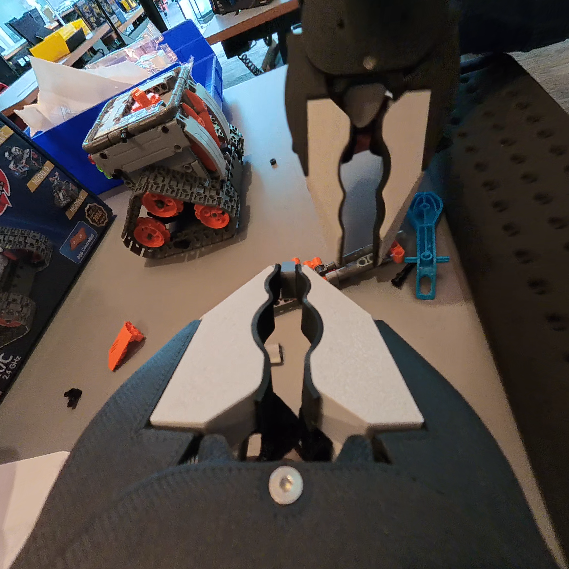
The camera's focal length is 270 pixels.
What distance separates the small block near (288, 274) from the tracked model near (178, 168)? Measure in mm.
=> 200 millimetres
how far away is the spot at (324, 417) from the camera in this shot
Measure in mm.
=> 68 millimetres
Check which of the small block near (288, 274) and the spot at (521, 265) is farther from the camera.
=> The spot at (521, 265)
Determine whether the tracked model near (178, 168) is located at a distance greater than 100 millimetres from the camera. Answer yes or no.
=> Yes
Find the distance between the spot at (401, 435) and the spot at (136, 173). Measure in mm.
=> 305 millimetres
